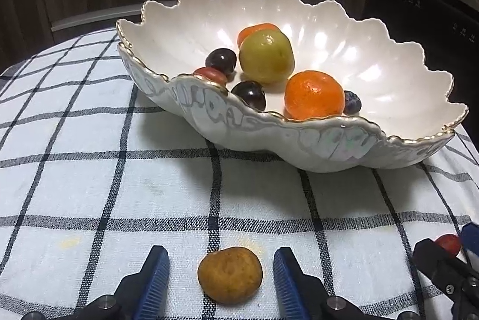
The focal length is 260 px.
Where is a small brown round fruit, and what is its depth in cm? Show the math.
Pixel: (229, 275)
Edges: (199, 285), (262, 269)
Span in the image = √((262 − 199)² + (285 − 269)²) = 65 px
Actual span ≈ 2.7 cm
Distance from the camera = focal length × actual span ÷ span in the image = 260 × 2.7 ÷ 65 = 10.8 cm
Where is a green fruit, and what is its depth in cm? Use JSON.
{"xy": [266, 56], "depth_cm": 18.4}
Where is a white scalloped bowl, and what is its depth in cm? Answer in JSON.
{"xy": [310, 147], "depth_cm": 10.9}
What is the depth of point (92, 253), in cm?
12.4
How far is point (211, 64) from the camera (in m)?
0.21
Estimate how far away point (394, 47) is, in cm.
20.8
